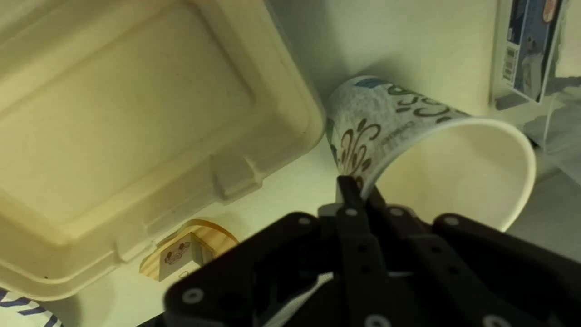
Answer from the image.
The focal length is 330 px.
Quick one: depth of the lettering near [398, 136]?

About 14.7 cm.

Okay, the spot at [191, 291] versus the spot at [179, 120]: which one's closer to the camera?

The spot at [191, 291].

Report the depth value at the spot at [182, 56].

About 19.6 cm.

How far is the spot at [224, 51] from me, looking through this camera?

About 20.0 cm.

